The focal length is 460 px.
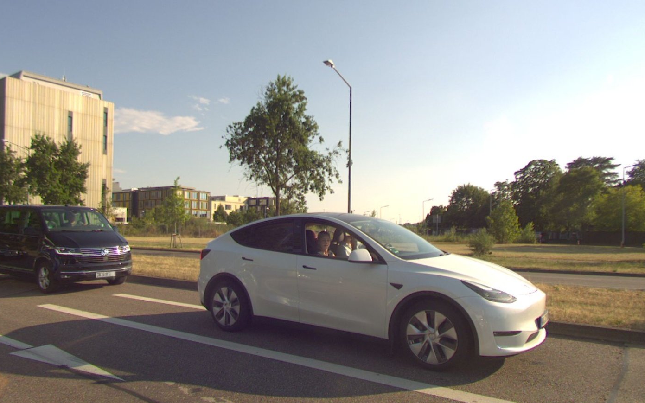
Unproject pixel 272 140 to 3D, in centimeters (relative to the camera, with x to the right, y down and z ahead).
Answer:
(-289, -339, 2657)

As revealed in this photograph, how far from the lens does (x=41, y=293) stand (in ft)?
31.0

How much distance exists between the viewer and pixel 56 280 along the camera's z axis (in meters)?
9.13

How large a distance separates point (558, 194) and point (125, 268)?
82186 mm

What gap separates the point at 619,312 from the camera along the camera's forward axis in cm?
748

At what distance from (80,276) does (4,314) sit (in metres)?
2.06

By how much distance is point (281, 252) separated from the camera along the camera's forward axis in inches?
230

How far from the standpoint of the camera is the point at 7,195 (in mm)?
49649

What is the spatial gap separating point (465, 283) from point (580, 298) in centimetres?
542

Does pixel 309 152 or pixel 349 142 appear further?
pixel 309 152

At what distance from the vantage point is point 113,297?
9.09 metres

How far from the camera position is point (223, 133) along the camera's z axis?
2770 cm

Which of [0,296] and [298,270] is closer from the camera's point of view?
[298,270]

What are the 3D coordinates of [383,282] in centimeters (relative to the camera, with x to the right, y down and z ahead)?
(65, 84, 495)

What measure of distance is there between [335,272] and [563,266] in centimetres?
1929

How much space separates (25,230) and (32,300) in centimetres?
227

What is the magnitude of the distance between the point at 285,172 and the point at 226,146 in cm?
426

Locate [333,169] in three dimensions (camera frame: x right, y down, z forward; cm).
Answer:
(62, -196, 2937)

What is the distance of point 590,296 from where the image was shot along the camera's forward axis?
9.05m

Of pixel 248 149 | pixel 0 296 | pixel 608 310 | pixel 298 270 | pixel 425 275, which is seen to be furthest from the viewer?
pixel 248 149

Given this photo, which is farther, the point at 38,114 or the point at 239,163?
the point at 38,114

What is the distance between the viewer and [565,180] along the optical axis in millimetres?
79020

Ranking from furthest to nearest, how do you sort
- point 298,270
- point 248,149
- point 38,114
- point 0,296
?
point 38,114
point 248,149
point 0,296
point 298,270
